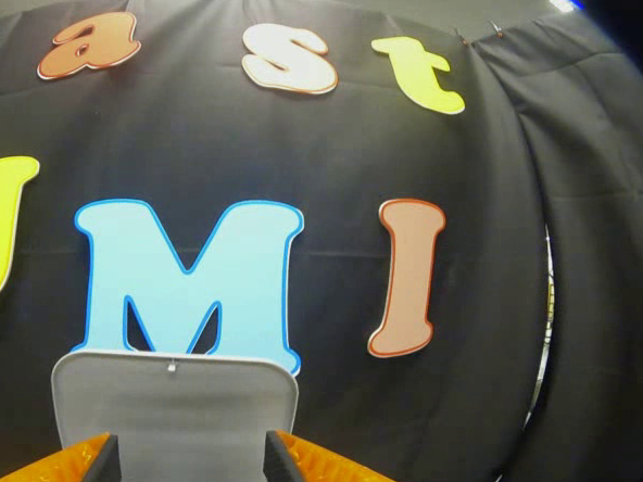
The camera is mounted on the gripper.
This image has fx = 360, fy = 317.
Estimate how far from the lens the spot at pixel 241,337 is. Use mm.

450

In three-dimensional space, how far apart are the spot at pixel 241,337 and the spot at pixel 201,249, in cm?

15.0

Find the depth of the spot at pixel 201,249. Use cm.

45.4

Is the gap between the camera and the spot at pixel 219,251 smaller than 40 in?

yes

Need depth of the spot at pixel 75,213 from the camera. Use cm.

40.8

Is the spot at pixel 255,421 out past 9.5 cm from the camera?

yes

